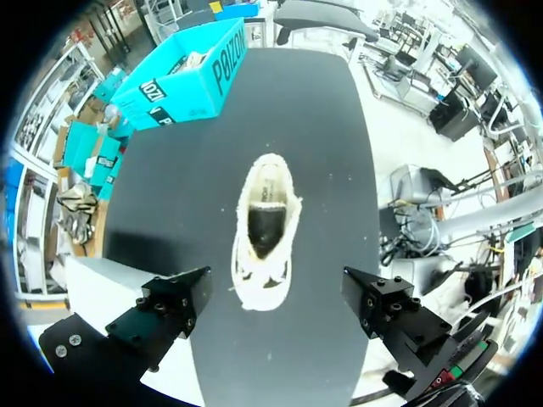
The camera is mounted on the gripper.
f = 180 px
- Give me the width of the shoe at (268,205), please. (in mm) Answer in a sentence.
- The span of the shoe at (268,205) from edge to edge is 78 millimetres.
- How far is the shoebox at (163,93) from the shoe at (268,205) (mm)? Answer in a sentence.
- Measured in 3D, the distance from the shoebox at (163,93) to the shoe at (268,205) is 343 millimetres.
